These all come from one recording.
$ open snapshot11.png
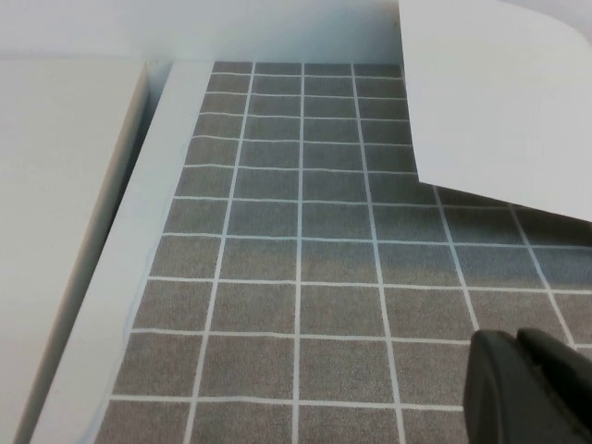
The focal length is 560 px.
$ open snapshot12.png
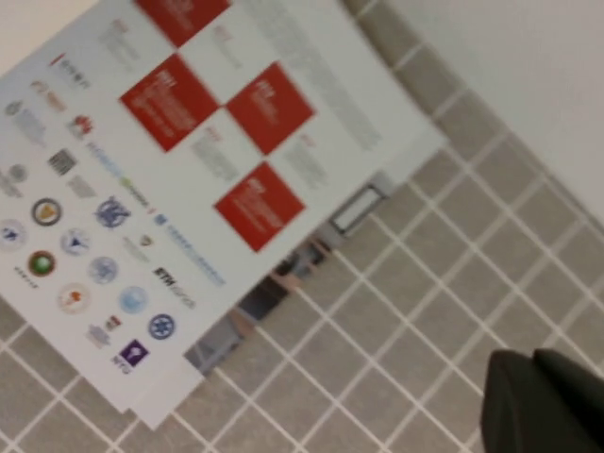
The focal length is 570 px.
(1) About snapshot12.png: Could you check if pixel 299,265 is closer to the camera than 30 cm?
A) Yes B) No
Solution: B)
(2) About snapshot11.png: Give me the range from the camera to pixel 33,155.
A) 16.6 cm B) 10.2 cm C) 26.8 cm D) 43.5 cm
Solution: D)
